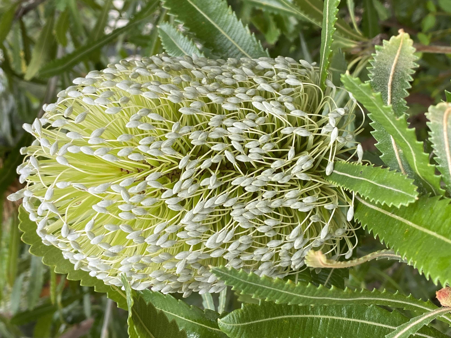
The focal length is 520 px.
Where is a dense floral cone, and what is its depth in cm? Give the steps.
Pixel: (190, 170)
Endpoints: (9, 197), (361, 154)
Span in pixels = √((361 - 9)² + (197 - 154)²) = 355 px
Physical span ≈ 13.6 cm
Depth = focal length × physical span / span in pixels = 520 × 13.6 / 355 = 19.9 cm
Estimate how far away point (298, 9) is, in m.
0.24
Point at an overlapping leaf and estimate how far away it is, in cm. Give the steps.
Pixel: (392, 92)
Endpoints: (392, 168), (400, 30)
Span in pixels = √((400 - 392)² + (168 - 30)²) = 138 px
Physical span ≈ 4.7 cm
Depth = focal length × physical span / span in pixels = 520 × 4.7 / 138 = 17.7 cm
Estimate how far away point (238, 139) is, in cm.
18.8
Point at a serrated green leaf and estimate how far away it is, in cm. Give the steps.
Pixel: (396, 134)
Endpoints: (347, 72), (443, 193)
Span in pixels = √((443 - 347)² + (193 - 72)²) = 154 px
Physical span ≈ 4.8 cm
Depth = focal length × physical span / span in pixels = 520 × 4.8 / 154 = 16.2 cm
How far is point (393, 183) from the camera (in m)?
0.17
